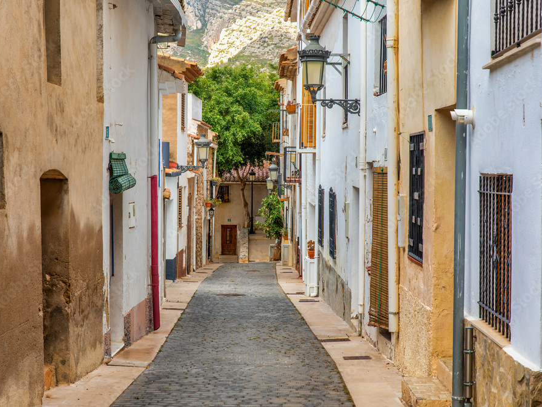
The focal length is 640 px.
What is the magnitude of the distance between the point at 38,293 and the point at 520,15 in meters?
5.20

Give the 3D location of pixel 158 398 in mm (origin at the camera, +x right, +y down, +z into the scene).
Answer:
(-1265, 2193, 7212)

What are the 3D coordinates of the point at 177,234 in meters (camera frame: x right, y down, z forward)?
(-3.48, 1.15, 23.72)

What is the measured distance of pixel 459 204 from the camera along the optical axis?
227 inches

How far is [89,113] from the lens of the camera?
8.34 m

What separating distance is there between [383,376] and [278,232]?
90.4ft

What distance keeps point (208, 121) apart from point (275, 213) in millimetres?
10812

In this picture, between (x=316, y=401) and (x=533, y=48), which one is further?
(x=316, y=401)

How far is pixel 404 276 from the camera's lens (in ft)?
27.7

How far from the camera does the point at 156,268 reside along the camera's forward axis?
1234 centimetres

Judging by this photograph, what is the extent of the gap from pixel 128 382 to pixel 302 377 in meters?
2.21

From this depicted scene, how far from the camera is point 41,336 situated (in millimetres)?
6714

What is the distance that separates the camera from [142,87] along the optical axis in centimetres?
1143

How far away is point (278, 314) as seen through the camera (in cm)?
1436

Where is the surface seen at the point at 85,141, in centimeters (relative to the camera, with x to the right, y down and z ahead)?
(-237, -80, 817)

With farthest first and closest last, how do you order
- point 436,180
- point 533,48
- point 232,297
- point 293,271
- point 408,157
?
point 293,271 → point 232,297 → point 408,157 → point 436,180 → point 533,48

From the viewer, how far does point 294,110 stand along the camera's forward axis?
26053 millimetres

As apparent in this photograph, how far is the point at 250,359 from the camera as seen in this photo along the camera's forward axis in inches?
374

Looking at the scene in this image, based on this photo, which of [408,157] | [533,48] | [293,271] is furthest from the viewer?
[293,271]

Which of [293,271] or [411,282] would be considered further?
[293,271]

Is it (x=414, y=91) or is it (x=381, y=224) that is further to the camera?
(x=381, y=224)

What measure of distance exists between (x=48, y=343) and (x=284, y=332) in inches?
211

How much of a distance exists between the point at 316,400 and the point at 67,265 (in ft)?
10.8
